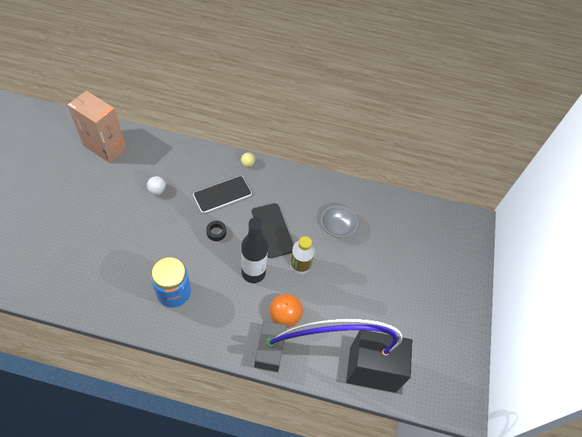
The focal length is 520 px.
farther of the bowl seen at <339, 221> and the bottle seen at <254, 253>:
The bowl
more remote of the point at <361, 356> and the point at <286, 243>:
The point at <286, 243>
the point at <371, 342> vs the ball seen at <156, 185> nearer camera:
The point at <371, 342>
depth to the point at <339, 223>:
1.38m
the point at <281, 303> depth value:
1.17m
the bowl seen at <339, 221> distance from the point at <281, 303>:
0.31m
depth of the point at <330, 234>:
1.33m
